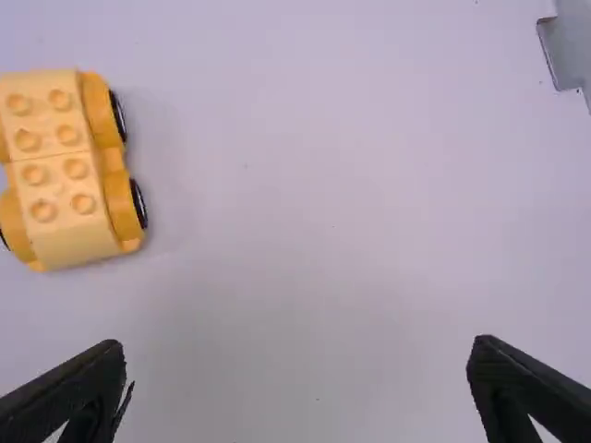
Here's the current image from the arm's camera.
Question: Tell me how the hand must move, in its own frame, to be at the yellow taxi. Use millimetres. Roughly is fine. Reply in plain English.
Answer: 103 mm to the left, 23 mm up and 80 mm forward to reach the yellow taxi.

